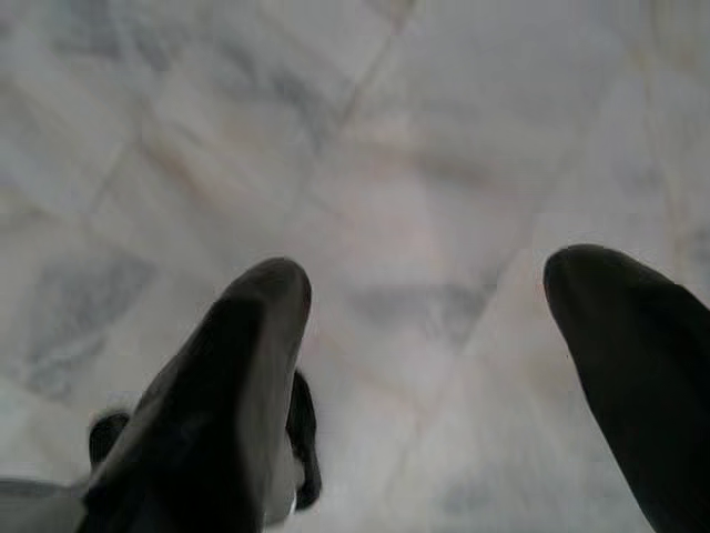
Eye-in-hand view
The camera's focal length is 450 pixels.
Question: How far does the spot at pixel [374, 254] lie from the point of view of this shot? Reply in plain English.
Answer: The camera is 647 millimeters from the spot at pixel [374, 254].

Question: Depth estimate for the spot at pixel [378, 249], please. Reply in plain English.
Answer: Depth: 647 millimeters.

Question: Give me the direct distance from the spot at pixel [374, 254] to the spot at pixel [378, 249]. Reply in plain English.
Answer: Around 10 millimeters, point to point.

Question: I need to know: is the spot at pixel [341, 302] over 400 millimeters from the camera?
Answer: Yes

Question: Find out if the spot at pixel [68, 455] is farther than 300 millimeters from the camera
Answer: Yes

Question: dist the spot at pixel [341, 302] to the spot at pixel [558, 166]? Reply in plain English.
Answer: Approximately 370 millimeters.

